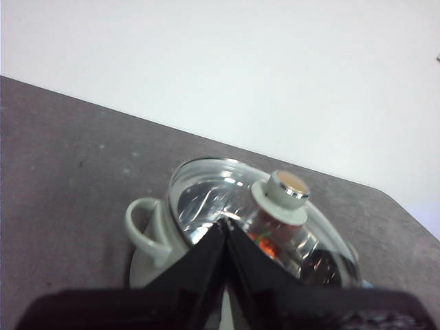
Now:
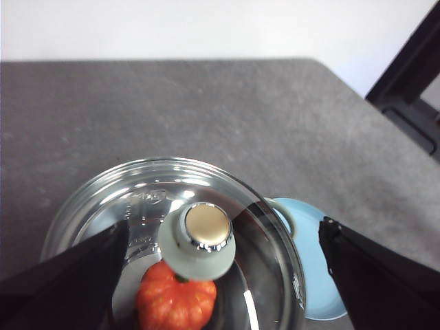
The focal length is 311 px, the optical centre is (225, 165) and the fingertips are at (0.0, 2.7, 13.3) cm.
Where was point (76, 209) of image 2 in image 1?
[190, 172]
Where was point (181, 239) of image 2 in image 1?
[271, 185]
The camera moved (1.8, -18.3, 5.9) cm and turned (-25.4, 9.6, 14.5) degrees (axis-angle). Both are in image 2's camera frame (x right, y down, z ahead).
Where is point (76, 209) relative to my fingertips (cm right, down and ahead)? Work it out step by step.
In image 1: (190, 172)
Lens distortion: small
With the camera's turn undone = (190, 172) rotated by (25.4, -9.6, -14.5) degrees = (114, 42)
Shift in y = 42 - 209 = -167 px
Pixels from centre = 42 - 165 = -123 px
Depth = (focal length * move down - pixels from centre * move ahead) / shift = (311 * (-18.3) - (-123) * 5.9) / (-167) = (-5691.3 - (-725.7)) / (-167) = -4965.6 / (-167) = 29.7 cm
Right of the camera = (x - centre x) * depth / focal length = (76 - 225) * 29.7 / 311 = -14.2 cm
Down from the camera = (y - centre y) * depth / focal length = (209 - 165) * 29.7 / 311 = 4.2 cm
Offset = (right, down, depth) - fingertips = (-14.2, 4.2, 29.7) - (0.0, 2.7, 13.3) = (-14.2, 1.5, 16.4) cm
Between the fingers? no
